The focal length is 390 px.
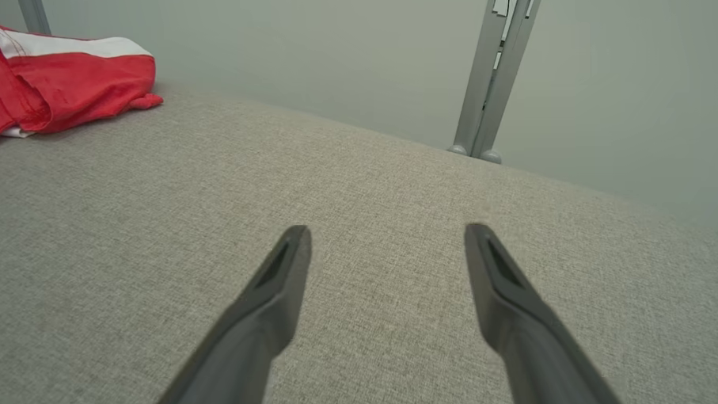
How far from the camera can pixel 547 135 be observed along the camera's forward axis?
0.604m

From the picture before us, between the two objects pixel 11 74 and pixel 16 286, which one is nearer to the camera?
pixel 16 286

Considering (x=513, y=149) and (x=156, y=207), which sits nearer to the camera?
(x=156, y=207)

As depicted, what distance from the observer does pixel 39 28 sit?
2.584 ft

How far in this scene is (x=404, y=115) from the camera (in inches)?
26.08

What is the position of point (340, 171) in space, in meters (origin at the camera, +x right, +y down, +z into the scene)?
(-0.015, -0.026, 0.325)

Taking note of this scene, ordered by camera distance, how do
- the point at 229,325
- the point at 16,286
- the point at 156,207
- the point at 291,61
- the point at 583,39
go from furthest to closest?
the point at 291,61
the point at 583,39
the point at 156,207
the point at 16,286
the point at 229,325

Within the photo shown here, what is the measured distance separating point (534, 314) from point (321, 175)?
0.254 m

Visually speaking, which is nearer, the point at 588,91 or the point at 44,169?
the point at 44,169

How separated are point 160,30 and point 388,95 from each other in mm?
442

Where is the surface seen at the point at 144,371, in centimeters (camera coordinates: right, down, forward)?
(-9.5, 7.5, 17.4)

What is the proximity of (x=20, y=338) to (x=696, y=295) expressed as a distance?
393 millimetres

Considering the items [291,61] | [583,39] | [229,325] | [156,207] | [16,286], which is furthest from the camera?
[291,61]

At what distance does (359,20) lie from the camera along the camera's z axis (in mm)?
602

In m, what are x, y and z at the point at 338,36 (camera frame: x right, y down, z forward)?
(-0.032, -0.267, 0.626)

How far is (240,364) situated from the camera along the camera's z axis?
0.070 meters

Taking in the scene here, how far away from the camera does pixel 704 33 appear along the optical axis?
0.465 m

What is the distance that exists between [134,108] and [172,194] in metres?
0.165

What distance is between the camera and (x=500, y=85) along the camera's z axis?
59.0cm

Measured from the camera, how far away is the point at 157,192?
27.9 centimetres

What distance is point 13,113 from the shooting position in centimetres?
31.2

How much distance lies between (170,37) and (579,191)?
2.382ft

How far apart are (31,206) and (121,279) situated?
3.95 inches
